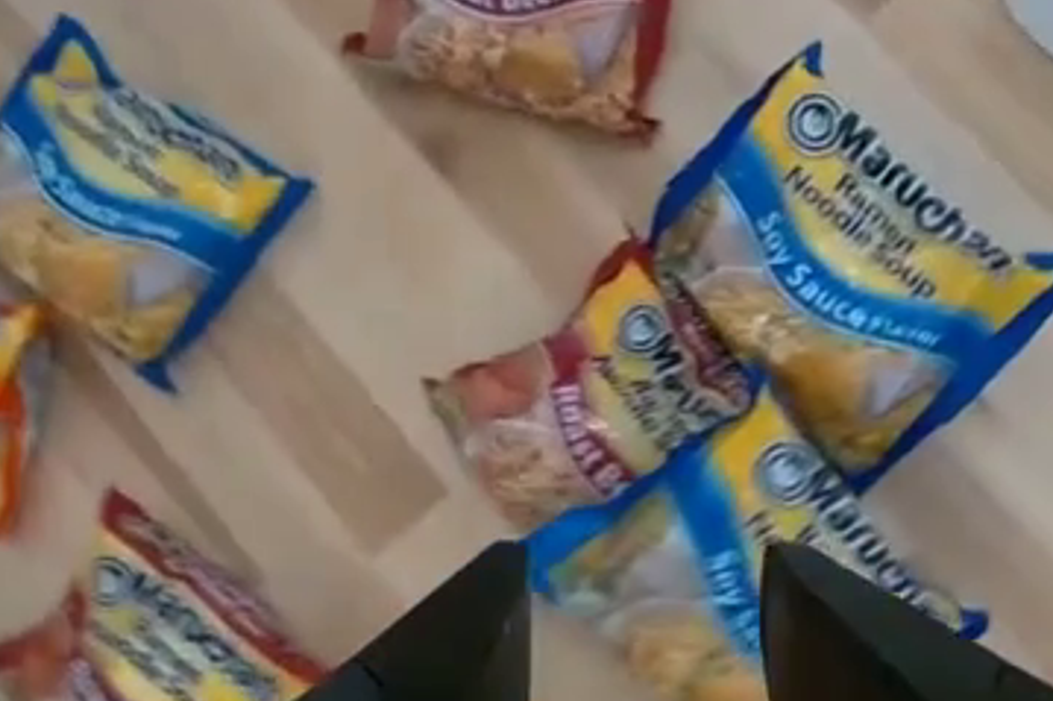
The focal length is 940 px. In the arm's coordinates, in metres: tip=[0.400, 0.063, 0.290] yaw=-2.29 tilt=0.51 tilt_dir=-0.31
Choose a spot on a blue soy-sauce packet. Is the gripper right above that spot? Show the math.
Blue soy-sauce packet: pixel (857, 271)
Spot straight below the gripper: (735, 540)
Error right in the picture ~ 0.045 m
Error up in the picture ~ 0.098 m
Picture right, in the arm's axes = (cos(yaw), sin(yaw)) = (cos(-2.29), sin(-2.29)) = (-0.659, -0.752)
Picture up, in the arm's axes = (-sin(yaw), cos(yaw)) = (0.752, -0.659)
Move = error right * picture right + error up * picture up = 0.045 * (-0.659, -0.752) + 0.098 * (0.752, -0.659) = (0.044, -0.098) m
Target = tip + move = (0.400, 0.063) + (0.044, -0.098) = (0.444, -0.035) m
Distance to move = sqrt(0.044**2 + (-0.098)**2) = 0.107 m
Lined up (within 0.02 m)? 0.107 >= 0.02, so no
